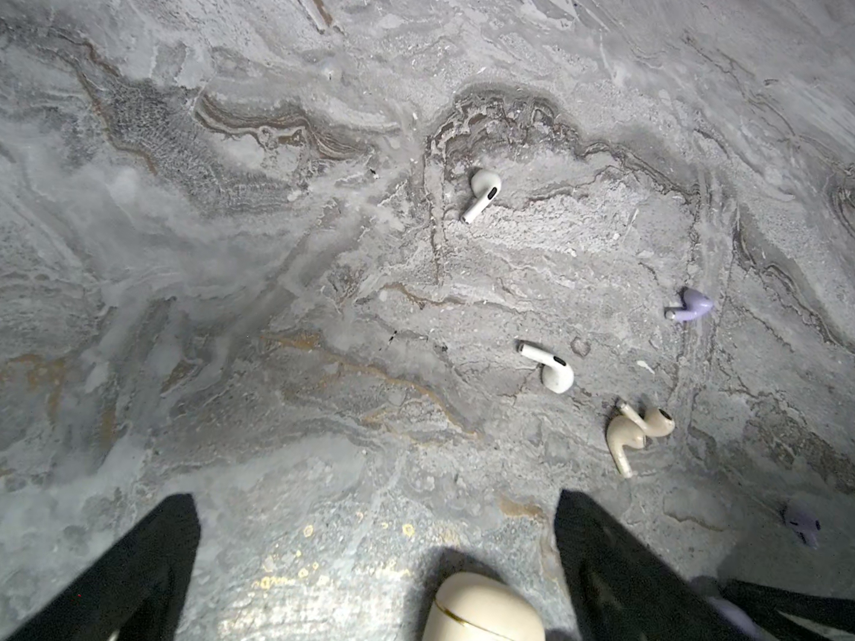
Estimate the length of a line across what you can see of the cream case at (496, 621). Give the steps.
Real span: about 5.2 cm
Opposite edges: (426, 621), (542, 621)
Span in pixels = 542 - 426 = 116 px
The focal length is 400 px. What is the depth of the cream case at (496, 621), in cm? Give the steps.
Distance = focal length * real span / span in pixels = 400 * 5.2 / 116 = 17.9 cm
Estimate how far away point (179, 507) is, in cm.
9.2
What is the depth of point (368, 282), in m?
0.203
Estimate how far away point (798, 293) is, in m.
0.319
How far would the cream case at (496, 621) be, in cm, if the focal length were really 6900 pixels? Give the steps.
Distance = focal length * real span / span in pixels = 6900 * 5.2 / 116 = 309.3 cm
